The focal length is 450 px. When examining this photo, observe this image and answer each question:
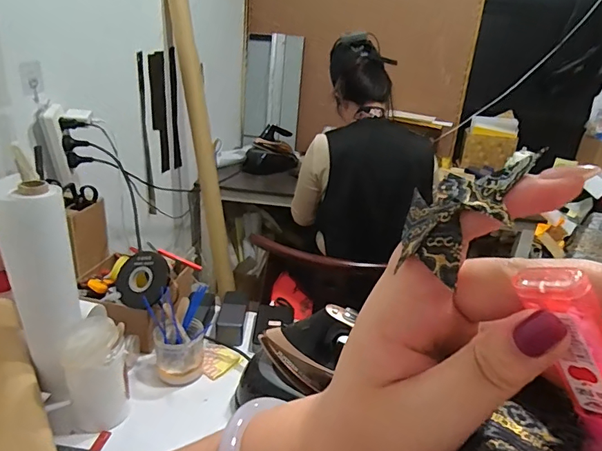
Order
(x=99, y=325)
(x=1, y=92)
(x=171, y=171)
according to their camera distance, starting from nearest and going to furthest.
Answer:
(x=99, y=325) < (x=1, y=92) < (x=171, y=171)

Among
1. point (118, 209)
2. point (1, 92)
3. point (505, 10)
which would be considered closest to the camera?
point (1, 92)

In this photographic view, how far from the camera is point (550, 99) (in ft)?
6.89

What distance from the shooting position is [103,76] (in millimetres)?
1209

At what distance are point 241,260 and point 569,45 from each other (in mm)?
1763

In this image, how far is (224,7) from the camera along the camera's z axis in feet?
6.41

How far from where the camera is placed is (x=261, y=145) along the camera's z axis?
6.529 ft

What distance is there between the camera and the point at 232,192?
196.3 cm

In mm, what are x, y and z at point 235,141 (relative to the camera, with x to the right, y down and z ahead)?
(-345, -439, 2374)

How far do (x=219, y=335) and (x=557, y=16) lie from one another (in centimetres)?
199.3

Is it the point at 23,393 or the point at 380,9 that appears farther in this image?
the point at 380,9

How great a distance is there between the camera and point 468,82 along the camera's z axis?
2.10 m

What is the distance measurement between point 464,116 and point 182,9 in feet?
4.60

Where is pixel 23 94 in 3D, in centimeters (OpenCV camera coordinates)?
(-56.8, -26.9, 93.5)

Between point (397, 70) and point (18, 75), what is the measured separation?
1.74 metres

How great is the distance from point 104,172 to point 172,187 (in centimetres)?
58.7

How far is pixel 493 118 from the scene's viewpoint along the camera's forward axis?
7.081 ft

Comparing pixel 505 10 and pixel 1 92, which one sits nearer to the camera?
pixel 1 92

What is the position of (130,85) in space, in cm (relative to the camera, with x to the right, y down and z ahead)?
(-49.8, -40.7, 132.7)

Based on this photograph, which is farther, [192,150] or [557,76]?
[557,76]

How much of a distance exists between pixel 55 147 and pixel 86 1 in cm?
38.6

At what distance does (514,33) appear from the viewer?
1.99m

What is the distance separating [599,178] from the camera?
2.03 metres
